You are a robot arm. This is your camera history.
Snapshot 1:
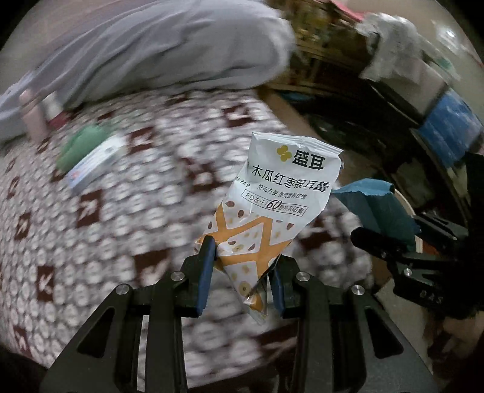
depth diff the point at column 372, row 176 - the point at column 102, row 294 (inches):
32
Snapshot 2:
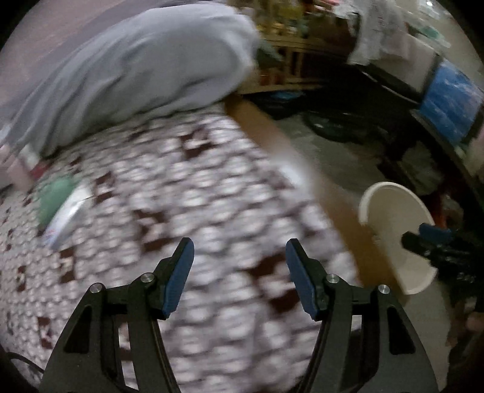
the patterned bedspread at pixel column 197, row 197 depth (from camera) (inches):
8
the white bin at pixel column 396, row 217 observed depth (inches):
15
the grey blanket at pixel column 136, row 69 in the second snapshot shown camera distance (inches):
8
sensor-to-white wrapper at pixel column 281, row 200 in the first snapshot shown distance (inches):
4
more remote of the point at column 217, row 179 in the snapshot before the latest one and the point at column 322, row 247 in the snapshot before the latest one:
point at column 217, row 179 in the snapshot before the latest one
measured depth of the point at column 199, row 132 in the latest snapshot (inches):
11
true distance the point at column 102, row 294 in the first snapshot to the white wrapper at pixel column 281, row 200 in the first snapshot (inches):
8
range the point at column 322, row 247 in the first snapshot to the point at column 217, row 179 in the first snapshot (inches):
6
